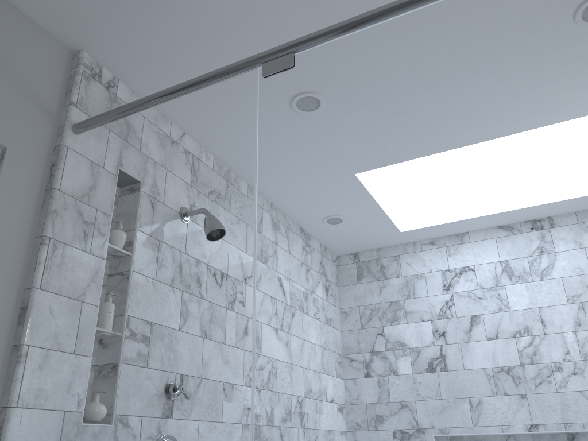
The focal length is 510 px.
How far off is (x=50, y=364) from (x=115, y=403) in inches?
25.9

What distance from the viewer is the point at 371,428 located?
5.00 metres

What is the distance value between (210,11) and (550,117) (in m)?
4.42

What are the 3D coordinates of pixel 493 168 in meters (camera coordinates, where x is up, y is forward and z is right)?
(0.61, 5.97, 2.34)

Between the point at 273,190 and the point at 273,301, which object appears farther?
the point at 273,190

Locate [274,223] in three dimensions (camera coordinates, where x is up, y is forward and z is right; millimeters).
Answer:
(-37, 5917, -230)

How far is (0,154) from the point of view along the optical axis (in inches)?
54.9

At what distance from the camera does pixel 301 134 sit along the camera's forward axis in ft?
18.8

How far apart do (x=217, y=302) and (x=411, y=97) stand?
2.93 meters

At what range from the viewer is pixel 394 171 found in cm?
266

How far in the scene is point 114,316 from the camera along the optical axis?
4.66 meters

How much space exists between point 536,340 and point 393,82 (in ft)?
9.76

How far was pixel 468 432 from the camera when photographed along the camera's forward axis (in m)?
4.64

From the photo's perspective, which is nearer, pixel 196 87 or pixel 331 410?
pixel 196 87

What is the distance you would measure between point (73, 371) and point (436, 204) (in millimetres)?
4211

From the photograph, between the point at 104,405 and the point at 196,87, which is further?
the point at 104,405

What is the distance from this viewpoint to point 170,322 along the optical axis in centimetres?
469

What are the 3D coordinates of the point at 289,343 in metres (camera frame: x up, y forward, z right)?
(-1.25, 5.16, -0.04)

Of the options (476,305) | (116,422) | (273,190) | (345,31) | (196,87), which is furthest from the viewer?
(273,190)

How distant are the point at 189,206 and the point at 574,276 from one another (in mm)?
4044

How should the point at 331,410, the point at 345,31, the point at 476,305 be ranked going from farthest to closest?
the point at 476,305 > the point at 331,410 > the point at 345,31

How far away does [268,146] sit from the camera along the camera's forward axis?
5826 mm

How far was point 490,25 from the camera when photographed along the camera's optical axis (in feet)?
16.5
